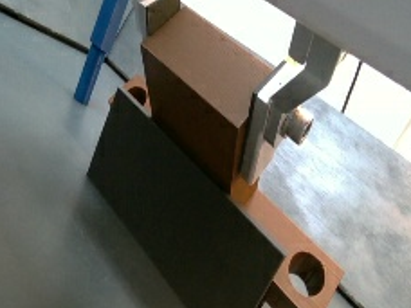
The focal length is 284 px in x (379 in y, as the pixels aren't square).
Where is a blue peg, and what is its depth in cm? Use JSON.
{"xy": [105, 31], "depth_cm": 25.9}
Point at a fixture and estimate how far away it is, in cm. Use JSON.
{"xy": [177, 238], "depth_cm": 14.9}
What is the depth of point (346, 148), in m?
0.402
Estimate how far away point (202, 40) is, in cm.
13.2
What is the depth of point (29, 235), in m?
0.121
